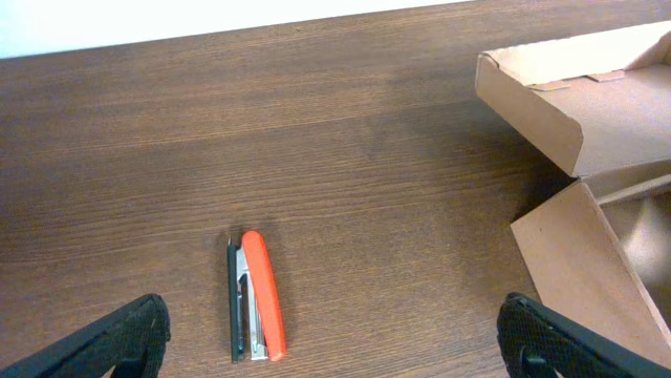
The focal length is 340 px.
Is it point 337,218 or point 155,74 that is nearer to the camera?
point 337,218

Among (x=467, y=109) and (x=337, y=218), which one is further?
(x=467, y=109)

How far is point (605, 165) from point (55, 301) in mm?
443

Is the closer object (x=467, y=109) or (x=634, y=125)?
(x=634, y=125)

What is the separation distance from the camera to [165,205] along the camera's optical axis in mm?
326

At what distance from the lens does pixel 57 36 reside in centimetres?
38.6

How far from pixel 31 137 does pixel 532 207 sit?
1.689 ft

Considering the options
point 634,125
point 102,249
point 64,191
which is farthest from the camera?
point 64,191

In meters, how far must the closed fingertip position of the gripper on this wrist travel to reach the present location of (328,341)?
0.204

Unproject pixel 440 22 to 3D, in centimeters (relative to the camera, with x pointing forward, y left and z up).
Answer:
(41.4, -12.8, 20.4)

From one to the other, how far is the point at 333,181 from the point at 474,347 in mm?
188

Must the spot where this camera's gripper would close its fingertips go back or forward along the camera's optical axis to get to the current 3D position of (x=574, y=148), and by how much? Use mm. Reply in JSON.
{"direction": "forward", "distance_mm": 120}

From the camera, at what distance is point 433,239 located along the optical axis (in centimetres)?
31.0

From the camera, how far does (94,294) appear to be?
29.4cm

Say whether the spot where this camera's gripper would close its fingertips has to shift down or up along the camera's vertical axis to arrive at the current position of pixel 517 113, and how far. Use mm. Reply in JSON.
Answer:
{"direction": "up", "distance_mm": 93}

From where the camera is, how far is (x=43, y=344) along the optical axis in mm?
279

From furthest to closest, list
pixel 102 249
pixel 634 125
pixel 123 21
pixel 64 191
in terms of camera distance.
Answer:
1. pixel 123 21
2. pixel 64 191
3. pixel 102 249
4. pixel 634 125

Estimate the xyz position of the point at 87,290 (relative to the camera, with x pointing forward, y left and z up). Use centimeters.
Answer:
(29.6, 21.8, -8.8)

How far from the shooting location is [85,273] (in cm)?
30.1

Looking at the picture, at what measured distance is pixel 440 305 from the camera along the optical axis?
11.35 inches

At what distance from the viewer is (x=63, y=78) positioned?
387 millimetres

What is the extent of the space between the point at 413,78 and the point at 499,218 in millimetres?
178

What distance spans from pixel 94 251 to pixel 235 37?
0.278 metres

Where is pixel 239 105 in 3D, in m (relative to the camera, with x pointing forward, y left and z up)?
(0.369, 0.105, 0.091)

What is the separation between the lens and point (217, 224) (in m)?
0.318

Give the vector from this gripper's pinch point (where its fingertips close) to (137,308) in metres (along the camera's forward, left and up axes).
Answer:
(-0.013, 0.047, 0.005)

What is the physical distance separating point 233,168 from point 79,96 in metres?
0.206
